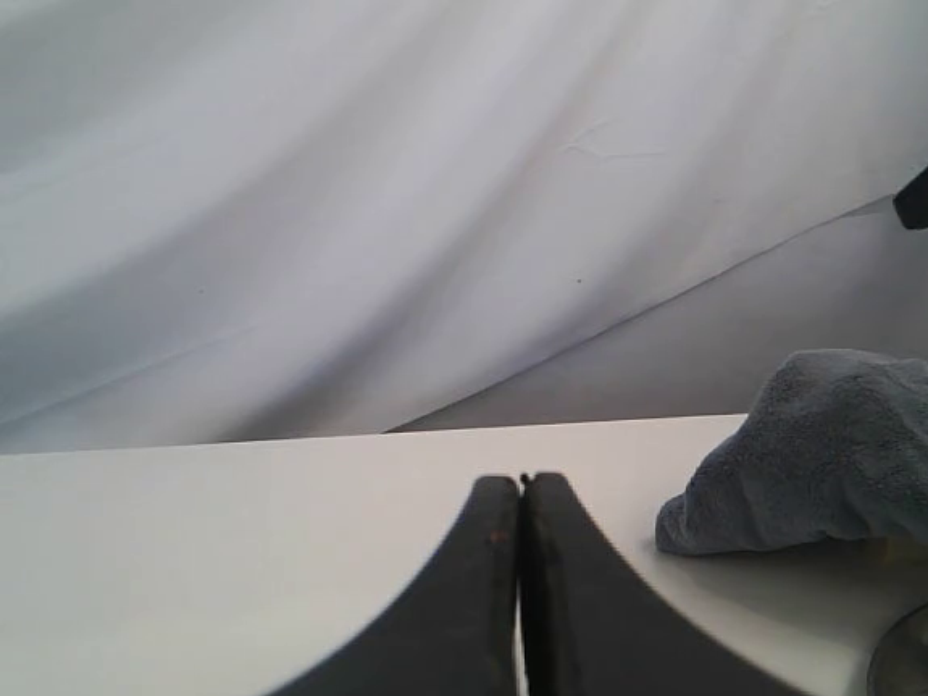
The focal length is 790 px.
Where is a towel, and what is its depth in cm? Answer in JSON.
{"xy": [864, 461], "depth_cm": 32.1}
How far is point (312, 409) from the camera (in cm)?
73.2
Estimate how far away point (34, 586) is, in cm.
44.3
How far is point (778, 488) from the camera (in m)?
0.35
